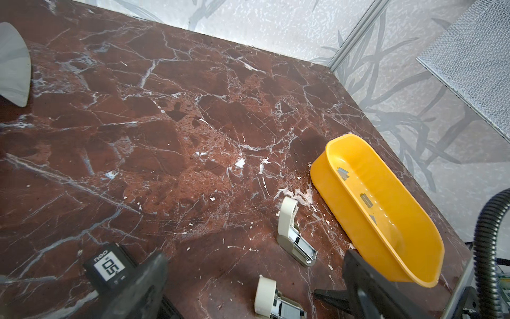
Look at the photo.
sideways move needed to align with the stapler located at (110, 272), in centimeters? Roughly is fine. It comes to 12 cm left.
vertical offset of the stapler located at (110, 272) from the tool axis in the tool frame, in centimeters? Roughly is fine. You'd move 5 cm down.
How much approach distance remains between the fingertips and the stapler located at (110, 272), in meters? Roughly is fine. Around 0.03 m to go.
